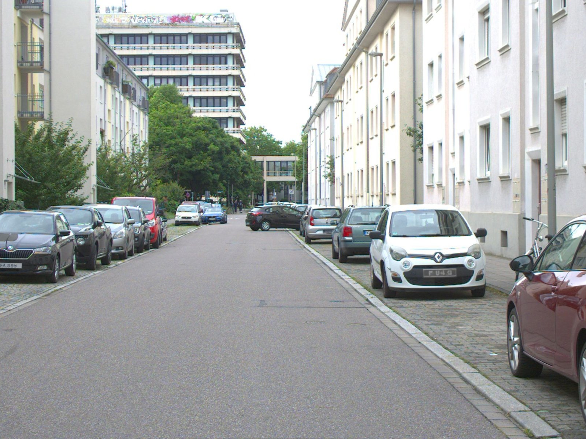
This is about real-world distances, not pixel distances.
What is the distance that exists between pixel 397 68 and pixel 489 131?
26163 millimetres

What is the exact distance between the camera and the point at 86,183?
59768 millimetres

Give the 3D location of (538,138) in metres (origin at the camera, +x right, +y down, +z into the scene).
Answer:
(5.56, -1.83, 28.58)

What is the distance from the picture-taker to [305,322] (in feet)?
51.9

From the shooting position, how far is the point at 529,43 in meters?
28.8

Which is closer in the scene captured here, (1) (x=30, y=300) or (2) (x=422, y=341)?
(2) (x=422, y=341)

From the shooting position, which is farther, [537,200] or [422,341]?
[537,200]

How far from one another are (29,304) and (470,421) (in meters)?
12.2

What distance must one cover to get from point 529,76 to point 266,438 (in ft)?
72.5

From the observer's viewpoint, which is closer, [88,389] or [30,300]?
[88,389]

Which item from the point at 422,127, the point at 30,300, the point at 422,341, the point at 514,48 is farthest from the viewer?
the point at 422,127

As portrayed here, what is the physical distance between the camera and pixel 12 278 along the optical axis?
25.8m

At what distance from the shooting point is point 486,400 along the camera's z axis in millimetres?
9611

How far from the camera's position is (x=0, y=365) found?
1184 centimetres

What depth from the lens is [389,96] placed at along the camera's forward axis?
208 ft

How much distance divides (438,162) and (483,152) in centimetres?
1213

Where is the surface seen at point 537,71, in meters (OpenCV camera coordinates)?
(5.55, -3.33, 28.57)

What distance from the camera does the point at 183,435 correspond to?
7987mm

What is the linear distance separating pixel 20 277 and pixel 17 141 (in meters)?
20.2

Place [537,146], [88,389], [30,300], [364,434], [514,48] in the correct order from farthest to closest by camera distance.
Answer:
[514,48] → [537,146] → [30,300] → [88,389] → [364,434]

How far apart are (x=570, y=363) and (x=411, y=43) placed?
4639 centimetres

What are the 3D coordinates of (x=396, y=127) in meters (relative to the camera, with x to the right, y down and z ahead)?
(4.91, -4.33, 59.63)

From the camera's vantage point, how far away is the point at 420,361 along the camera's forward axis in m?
11.9
